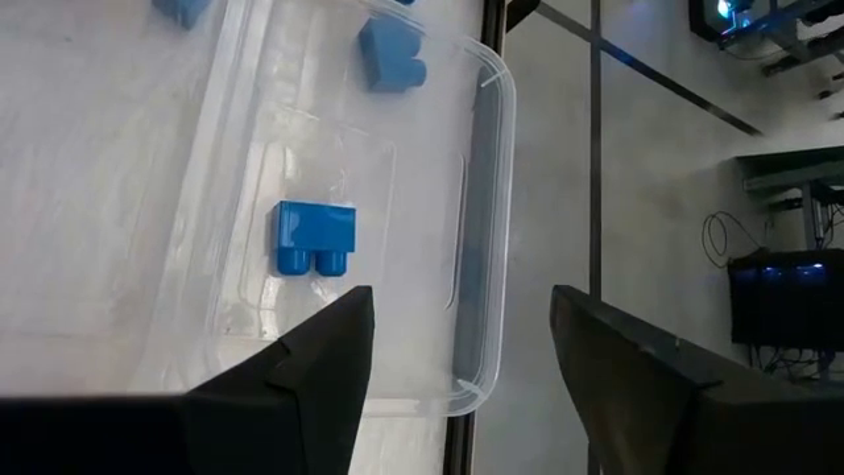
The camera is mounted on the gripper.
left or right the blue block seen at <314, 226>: Left
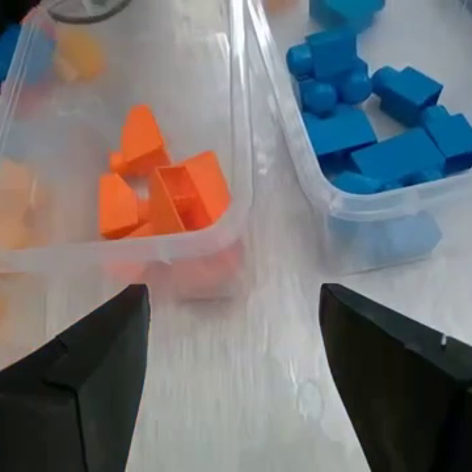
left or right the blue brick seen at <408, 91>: Right
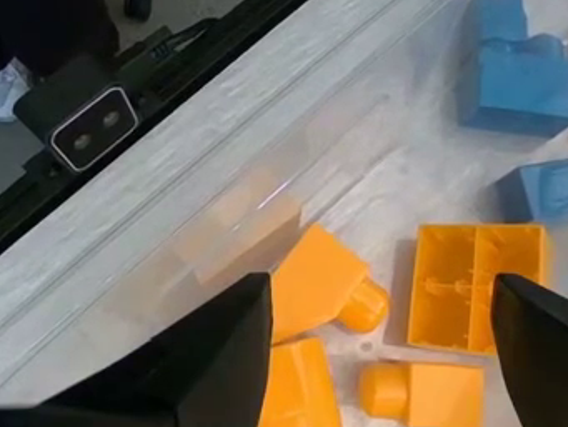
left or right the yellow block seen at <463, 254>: Right
